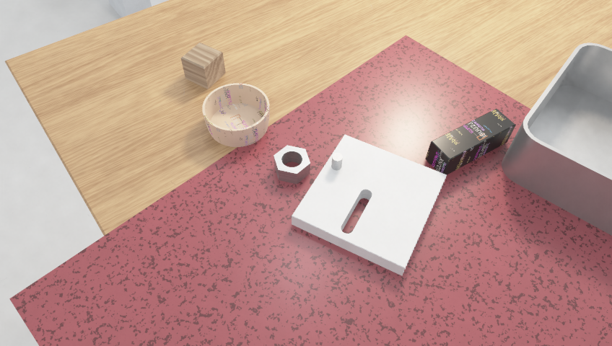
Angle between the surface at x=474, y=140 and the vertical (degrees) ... 90 degrees
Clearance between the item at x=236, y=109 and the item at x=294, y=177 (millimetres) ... 34 millimetres
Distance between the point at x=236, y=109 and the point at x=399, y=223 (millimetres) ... 220 millimetres
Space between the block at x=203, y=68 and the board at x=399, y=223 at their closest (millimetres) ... 169 millimetres
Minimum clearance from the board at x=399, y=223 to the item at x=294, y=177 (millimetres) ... 12 millimetres
